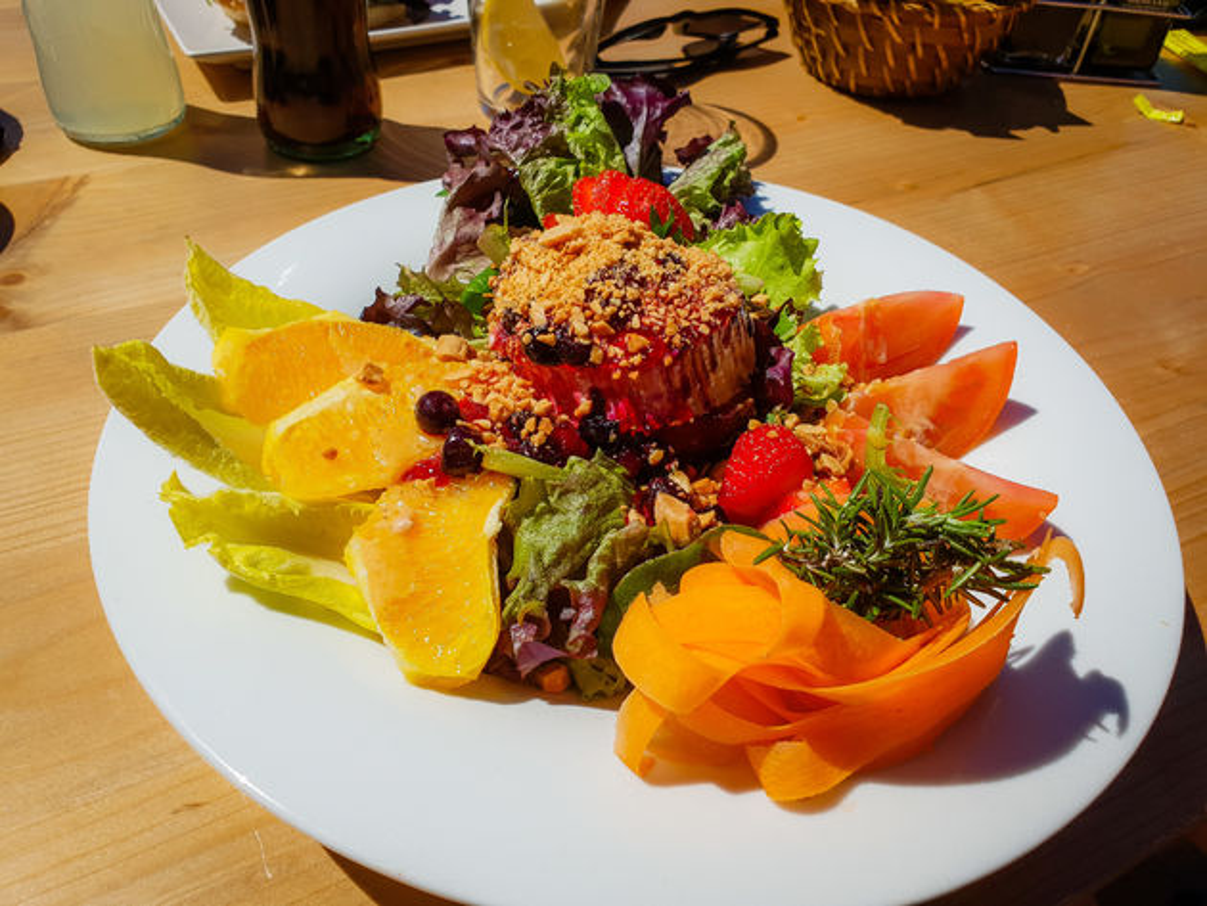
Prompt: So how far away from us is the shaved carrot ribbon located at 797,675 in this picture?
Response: Approximately 26.3 cm.

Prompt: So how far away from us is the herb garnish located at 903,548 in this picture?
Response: Approximately 26.5 cm.

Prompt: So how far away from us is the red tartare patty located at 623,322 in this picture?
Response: Approximately 33.6 cm.

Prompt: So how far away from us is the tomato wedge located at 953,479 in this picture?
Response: Approximately 31.5 cm.

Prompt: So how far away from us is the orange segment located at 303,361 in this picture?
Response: Approximately 33.0 cm.

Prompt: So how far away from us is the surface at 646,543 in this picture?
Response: Approximately 30.5 cm.

